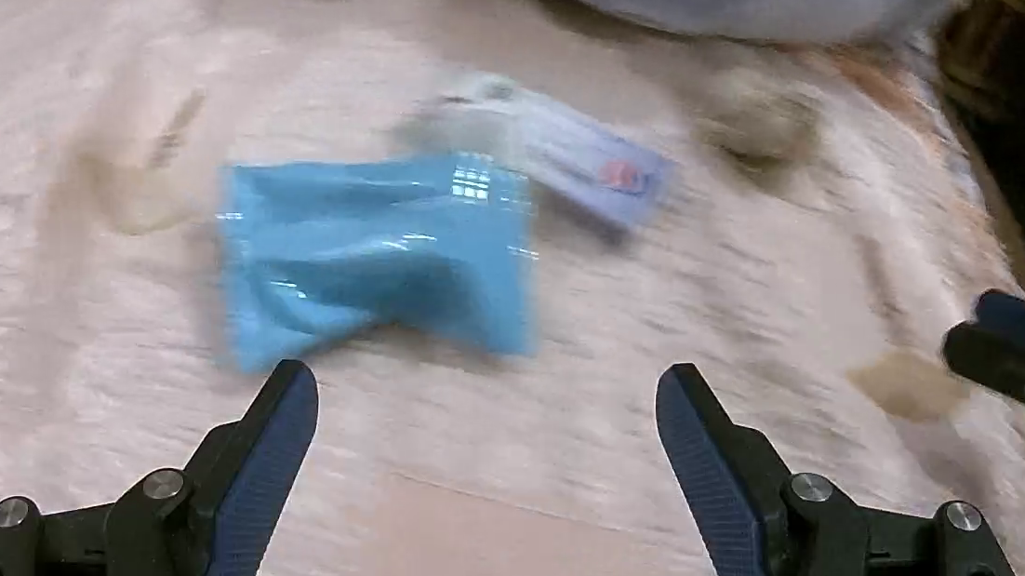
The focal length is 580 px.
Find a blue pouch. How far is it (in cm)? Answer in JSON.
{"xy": [331, 251], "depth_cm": 20.5}
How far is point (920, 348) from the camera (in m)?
0.213
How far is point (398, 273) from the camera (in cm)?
20.5
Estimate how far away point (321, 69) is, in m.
0.306
